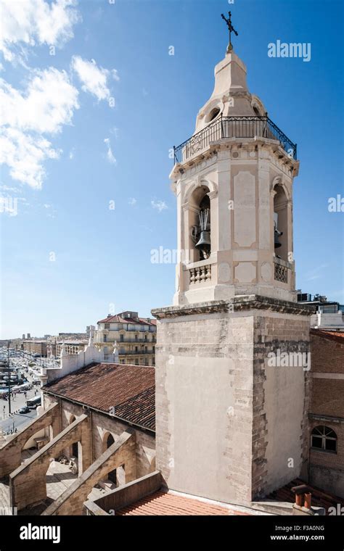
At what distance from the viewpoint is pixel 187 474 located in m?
8.67

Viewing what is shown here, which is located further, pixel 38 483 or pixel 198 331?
pixel 38 483

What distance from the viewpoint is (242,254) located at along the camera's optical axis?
8422 millimetres

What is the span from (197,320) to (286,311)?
9.13 ft

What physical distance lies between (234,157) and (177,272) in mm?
4145

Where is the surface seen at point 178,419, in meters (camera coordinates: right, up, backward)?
(0.23, -4.74, -9.07)

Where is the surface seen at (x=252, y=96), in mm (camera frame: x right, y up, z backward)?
(2837, 6354, -9742)

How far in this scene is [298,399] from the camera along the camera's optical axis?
30.8ft

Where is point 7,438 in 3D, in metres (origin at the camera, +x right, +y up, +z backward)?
(-11.05, -10.95, -18.52)

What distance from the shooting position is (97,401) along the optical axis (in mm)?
15812

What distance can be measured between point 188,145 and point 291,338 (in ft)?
25.4

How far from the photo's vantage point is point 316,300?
3219 cm

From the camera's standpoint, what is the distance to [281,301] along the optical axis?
8141 mm

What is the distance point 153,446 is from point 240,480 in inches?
202

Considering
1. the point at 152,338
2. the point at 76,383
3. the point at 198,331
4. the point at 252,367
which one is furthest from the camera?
the point at 152,338

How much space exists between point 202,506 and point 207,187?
976 centimetres

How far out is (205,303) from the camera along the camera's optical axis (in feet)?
27.5

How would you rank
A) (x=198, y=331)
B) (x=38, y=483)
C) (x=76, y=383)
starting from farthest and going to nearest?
(x=76, y=383)
(x=38, y=483)
(x=198, y=331)

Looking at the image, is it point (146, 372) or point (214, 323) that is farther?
point (146, 372)

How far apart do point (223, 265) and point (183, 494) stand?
24.1 feet

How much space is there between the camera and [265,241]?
27.7 feet

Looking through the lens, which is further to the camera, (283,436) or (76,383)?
(76,383)

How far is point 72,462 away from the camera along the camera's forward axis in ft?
59.3
